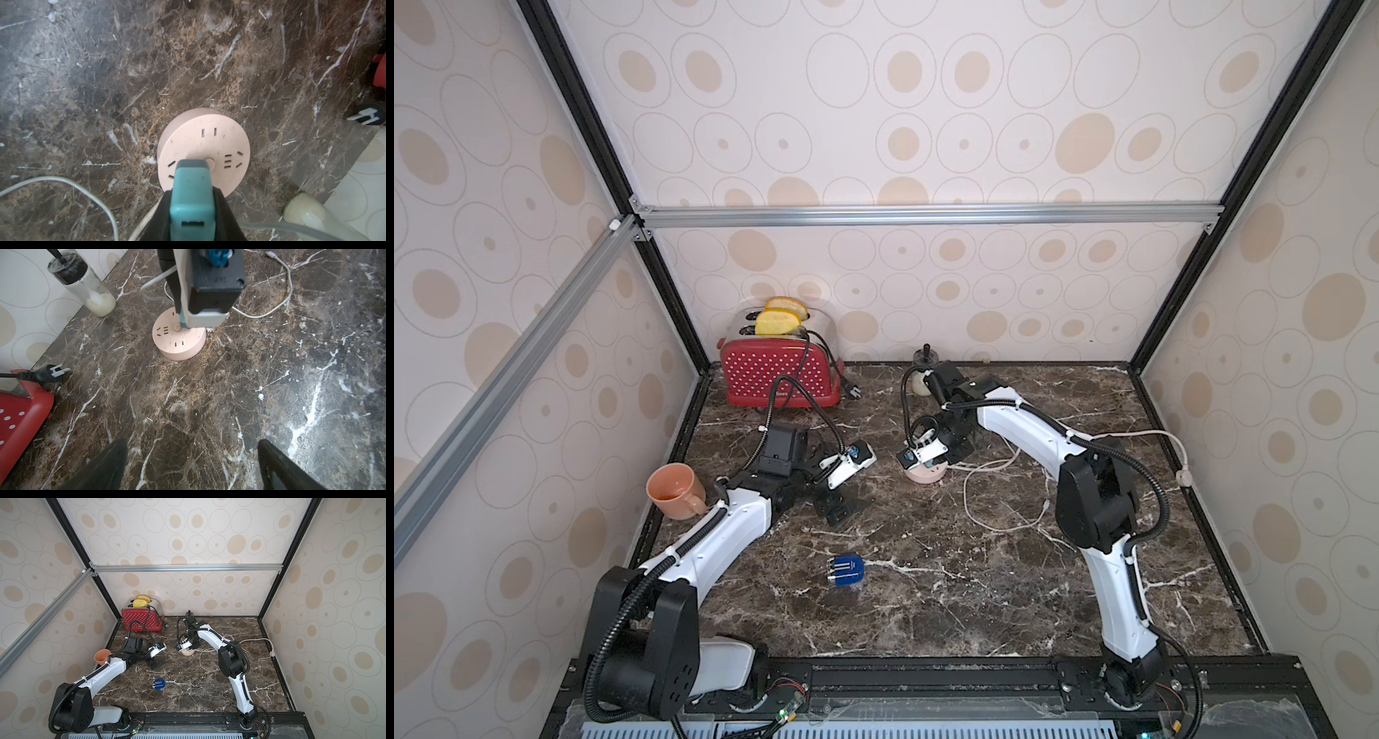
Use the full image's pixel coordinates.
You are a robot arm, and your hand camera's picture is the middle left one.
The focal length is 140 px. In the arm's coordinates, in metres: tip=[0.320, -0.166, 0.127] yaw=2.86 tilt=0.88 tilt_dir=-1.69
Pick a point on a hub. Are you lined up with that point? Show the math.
Hub: at (179, 340)
Where the gripper would land if lowered straight down: (207, 436)
Error right in the image: about -0.039 m
Error up in the image: about 0.146 m
Image right, in the arm's axes = (cos(yaw), sin(yaw)) = (cos(2.86), sin(2.86)) = (-0.961, 0.278)
Image up, in the arm's axes = (-sin(yaw), cos(yaw)) = (-0.278, -0.961)
Move = error right * image right + error up * image up = -0.039 * (-0.961, 0.278) + 0.146 * (-0.278, -0.961) = (-0.003, -0.151) m
Goal = tip + move = (0.320, -0.166) + (-0.003, -0.151) = (0.317, -0.317) m
Length of the move = sqrt((-0.003)^2 + (-0.151)^2) = 0.151 m
Lined up (within 0.02 m)? 0.151 >= 0.02, so no
